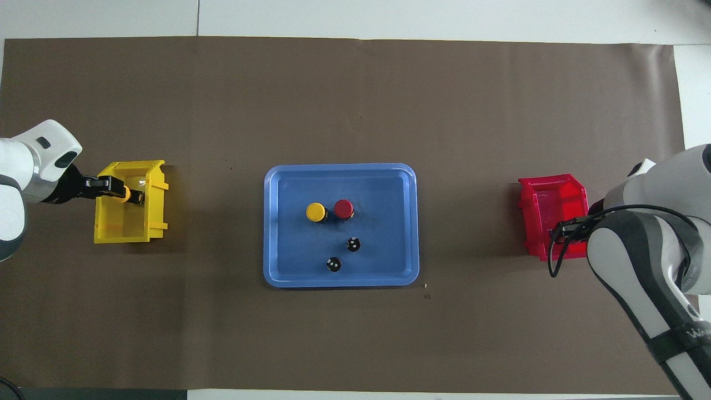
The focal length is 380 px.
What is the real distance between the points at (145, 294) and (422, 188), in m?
0.654
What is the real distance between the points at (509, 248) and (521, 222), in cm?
6.3
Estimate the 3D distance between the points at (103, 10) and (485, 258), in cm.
107.1
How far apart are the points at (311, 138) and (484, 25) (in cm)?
49.4
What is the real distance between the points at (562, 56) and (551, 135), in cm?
18.9
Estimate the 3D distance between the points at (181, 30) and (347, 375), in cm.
87.6
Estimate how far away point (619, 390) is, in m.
0.813
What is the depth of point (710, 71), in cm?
88.4
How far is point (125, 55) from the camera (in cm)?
89.5
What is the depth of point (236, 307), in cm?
83.6
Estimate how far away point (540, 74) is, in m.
0.887
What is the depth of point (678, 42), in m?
0.897
